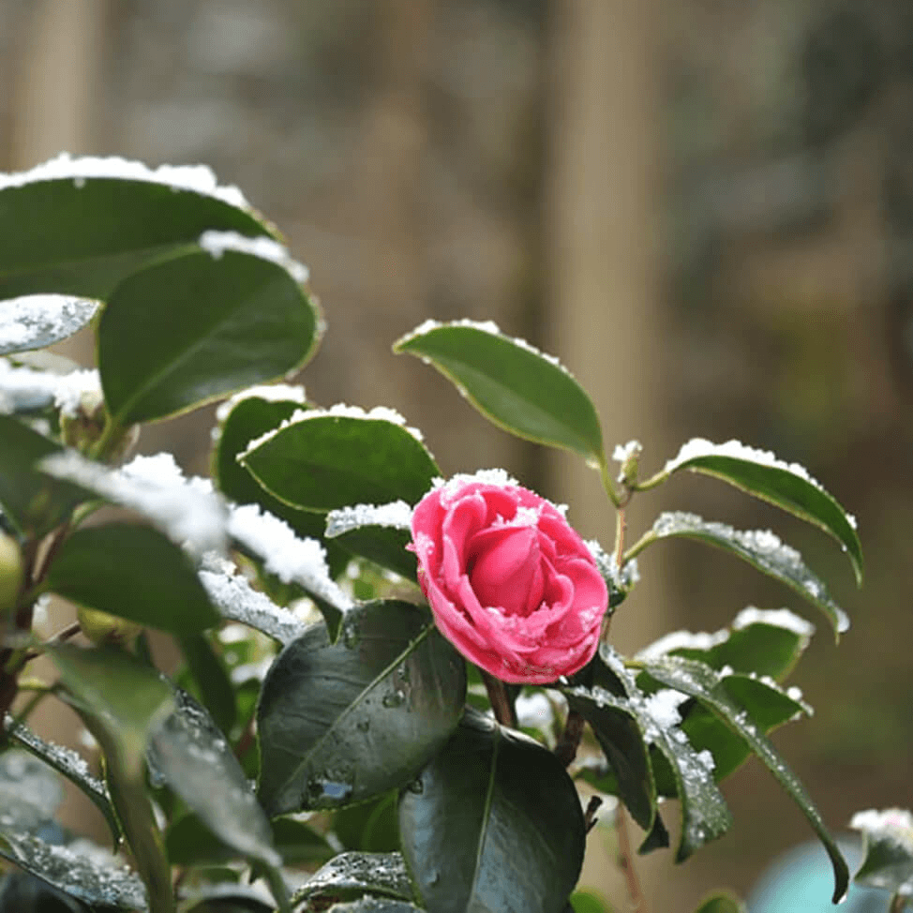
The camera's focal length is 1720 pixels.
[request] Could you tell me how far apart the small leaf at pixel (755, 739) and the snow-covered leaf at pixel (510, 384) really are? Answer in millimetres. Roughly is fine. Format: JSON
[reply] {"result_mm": 127}
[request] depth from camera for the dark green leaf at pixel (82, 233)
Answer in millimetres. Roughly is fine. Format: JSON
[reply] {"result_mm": 435}
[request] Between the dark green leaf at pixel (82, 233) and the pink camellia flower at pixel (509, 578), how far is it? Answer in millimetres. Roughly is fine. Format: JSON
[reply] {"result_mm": 155}
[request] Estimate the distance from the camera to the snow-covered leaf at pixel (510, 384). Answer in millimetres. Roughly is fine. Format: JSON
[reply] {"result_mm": 529}
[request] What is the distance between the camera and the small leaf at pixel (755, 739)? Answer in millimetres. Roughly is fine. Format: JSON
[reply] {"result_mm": 495}
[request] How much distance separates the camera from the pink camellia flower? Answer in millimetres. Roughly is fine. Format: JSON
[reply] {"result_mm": 484}
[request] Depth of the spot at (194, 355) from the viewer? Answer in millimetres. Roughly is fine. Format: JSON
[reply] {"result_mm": 423}
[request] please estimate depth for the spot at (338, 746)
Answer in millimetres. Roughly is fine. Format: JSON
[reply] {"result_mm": 462}
